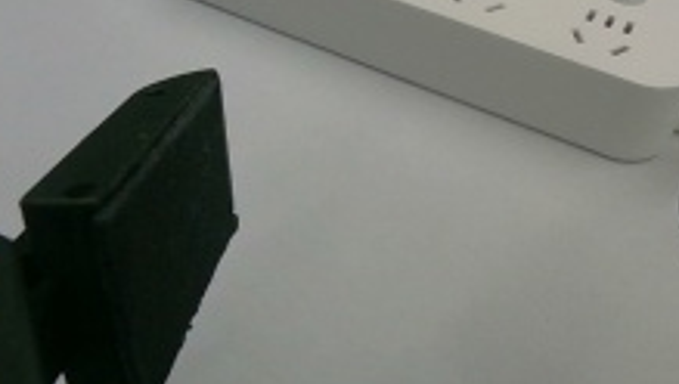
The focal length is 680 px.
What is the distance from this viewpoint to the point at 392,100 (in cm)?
23.2

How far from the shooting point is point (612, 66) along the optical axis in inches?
7.66

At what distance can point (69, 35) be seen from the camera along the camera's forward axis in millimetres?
254

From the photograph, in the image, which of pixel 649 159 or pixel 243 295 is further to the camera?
pixel 649 159

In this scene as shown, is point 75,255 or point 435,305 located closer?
point 75,255

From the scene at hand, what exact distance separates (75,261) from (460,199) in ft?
0.460

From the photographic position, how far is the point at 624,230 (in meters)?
0.192

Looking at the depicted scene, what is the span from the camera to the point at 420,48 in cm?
22.4

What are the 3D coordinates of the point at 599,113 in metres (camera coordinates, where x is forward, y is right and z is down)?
(0.202, 0.082, -0.025)

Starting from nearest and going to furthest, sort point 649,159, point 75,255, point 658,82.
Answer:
1. point 75,255
2. point 658,82
3. point 649,159

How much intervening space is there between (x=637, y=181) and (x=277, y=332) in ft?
0.397

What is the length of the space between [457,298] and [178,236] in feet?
0.338

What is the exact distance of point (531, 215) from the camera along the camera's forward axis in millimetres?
196

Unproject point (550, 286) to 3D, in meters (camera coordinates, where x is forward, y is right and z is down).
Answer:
(0.179, 0.057, 0.026)

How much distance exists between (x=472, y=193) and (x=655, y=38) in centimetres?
8.0

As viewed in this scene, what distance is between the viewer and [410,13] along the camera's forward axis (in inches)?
8.58

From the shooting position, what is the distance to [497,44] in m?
0.208

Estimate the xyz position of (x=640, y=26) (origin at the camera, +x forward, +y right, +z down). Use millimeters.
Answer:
(210, 99, -55)

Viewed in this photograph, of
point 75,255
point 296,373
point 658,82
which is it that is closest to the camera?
point 75,255

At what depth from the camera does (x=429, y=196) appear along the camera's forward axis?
0.201 meters

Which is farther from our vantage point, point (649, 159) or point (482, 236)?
point (649, 159)

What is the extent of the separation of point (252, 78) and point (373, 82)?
4.2 cm

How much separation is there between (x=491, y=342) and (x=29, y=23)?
0.204m
